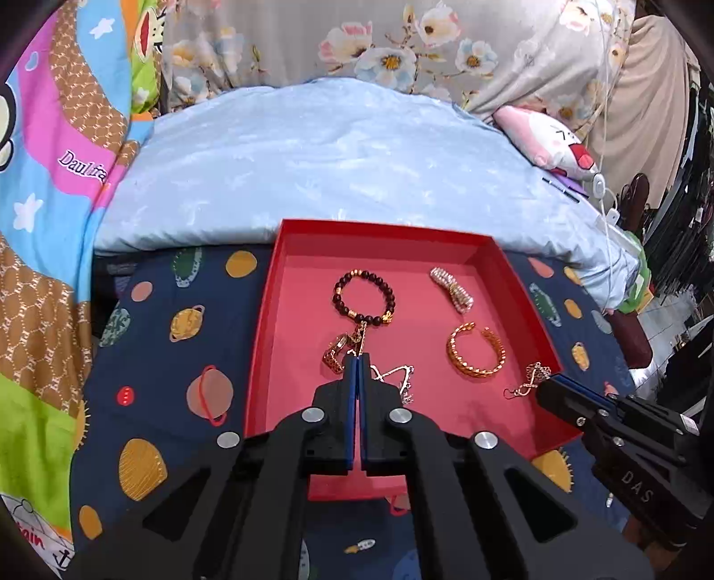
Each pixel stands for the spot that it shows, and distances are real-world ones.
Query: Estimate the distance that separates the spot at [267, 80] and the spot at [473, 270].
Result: 95.2 cm
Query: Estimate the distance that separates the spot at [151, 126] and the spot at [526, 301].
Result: 80.8 cm
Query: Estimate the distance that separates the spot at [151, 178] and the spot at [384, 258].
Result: 37.6 cm
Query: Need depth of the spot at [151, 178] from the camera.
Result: 31.1 cm
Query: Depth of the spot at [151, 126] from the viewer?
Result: 43.5 cm
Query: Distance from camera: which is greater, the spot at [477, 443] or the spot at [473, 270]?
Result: the spot at [473, 270]
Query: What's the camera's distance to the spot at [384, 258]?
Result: 30.8 cm
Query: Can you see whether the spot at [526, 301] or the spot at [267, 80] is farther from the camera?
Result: the spot at [267, 80]
